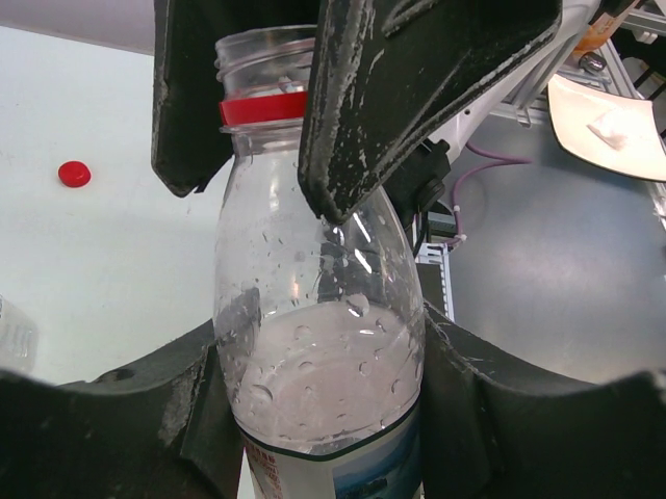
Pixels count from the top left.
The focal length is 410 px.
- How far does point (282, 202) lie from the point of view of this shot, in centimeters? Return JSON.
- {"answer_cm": 9.1}
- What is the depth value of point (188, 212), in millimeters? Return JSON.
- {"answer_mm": 487}
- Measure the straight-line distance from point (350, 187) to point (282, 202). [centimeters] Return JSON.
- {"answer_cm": 1.8}
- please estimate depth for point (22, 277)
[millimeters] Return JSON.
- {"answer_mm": 409}
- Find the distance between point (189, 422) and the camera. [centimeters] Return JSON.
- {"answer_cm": 8.0}
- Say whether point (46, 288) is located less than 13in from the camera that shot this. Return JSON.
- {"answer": false}
